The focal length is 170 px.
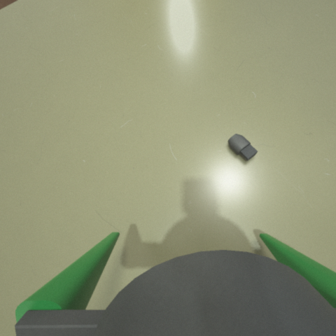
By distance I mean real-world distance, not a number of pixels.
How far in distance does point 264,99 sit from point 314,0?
0.193 metres

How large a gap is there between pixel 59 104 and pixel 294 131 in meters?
0.308

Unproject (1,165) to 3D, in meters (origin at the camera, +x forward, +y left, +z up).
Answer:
(0.235, 0.218, 0.003)

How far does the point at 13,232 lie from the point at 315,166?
321 mm

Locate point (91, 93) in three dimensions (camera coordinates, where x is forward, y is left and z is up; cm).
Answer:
(25.0, 10.8, 10.7)

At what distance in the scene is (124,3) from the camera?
1.059 ft

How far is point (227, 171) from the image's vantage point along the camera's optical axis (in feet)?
0.549

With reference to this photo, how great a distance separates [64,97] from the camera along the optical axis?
259mm

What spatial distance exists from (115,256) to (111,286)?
0.023m

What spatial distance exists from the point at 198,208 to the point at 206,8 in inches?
12.52

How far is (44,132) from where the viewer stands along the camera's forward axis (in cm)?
24.1

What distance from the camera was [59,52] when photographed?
1.003ft

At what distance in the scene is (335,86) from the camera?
175 millimetres

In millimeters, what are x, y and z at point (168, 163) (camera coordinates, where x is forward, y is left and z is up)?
(185, -2, 5)

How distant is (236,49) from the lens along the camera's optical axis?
22.4 cm

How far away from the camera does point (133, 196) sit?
18.0cm

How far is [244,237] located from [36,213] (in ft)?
0.720

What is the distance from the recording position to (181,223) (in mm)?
159
